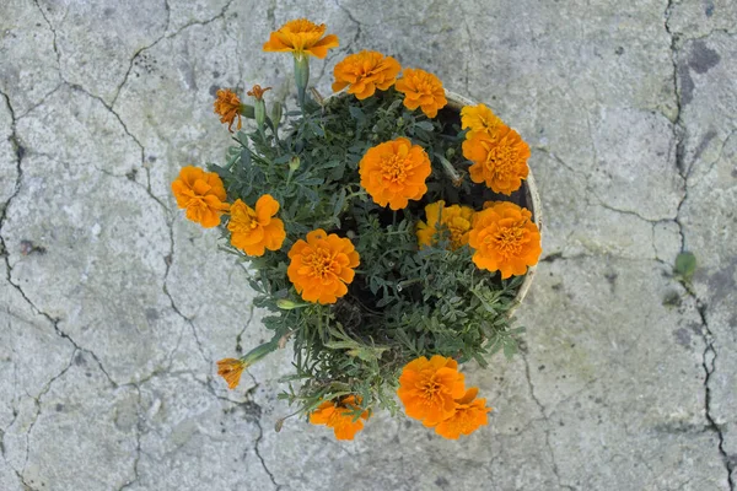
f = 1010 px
(1) How wide is the orange marigold flower at (505, 239), for grasping purposes (m)?
Solution: 0.046 metres wide.
(2) real length of the potted plant (m)?
Solution: Roughly 0.299 metres at its longest.
(3) Which is at less depth: the flower pot or the orange marigold flower at (505, 239)?
Solution: That would be the orange marigold flower.
(4) I'd like to know the distance between the flower pot at (523, 198) and the orange marigold flower at (505, 239). Report lengths in m.
Solution: They're about 0.124 metres apart.
